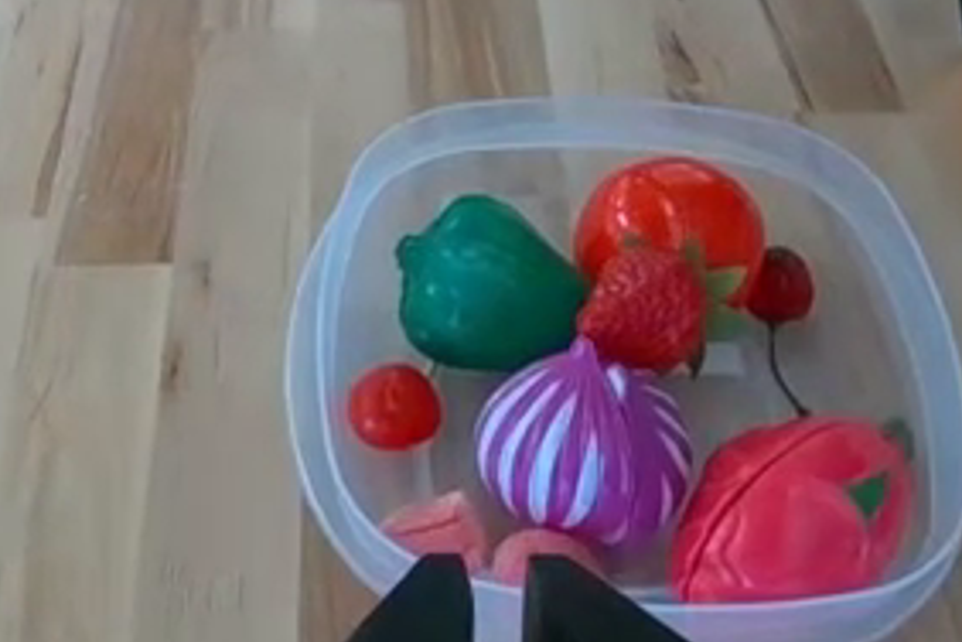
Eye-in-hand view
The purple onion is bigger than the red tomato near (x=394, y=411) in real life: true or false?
true

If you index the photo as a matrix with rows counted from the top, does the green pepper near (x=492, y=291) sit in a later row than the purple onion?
no

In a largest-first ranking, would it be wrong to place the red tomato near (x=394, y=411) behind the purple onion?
no

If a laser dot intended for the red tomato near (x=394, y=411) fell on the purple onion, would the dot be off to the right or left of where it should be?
right

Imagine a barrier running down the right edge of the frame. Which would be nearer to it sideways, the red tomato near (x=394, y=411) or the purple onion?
the purple onion

